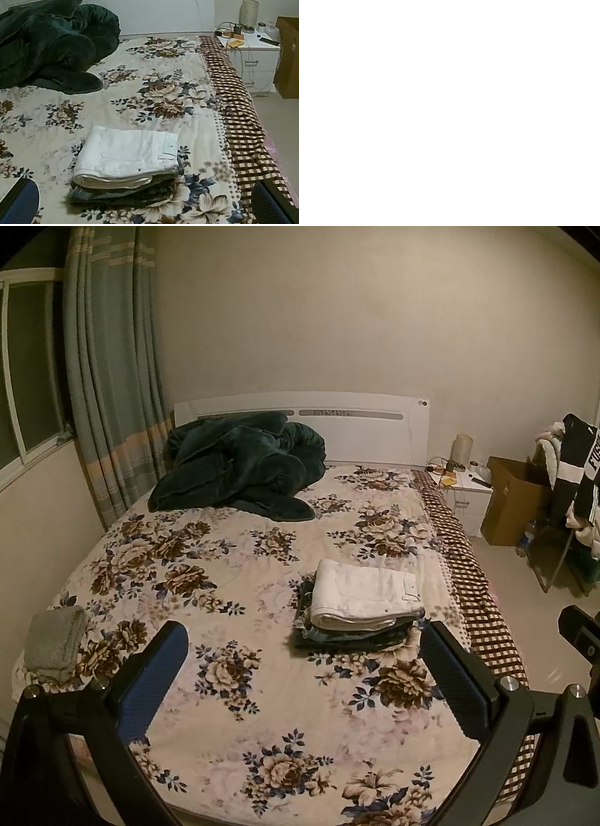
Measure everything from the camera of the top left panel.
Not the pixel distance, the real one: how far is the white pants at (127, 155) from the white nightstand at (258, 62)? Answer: 1.40 m.
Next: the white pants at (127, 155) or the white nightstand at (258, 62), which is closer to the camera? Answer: The white pants.
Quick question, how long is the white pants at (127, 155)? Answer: 0.29 m.
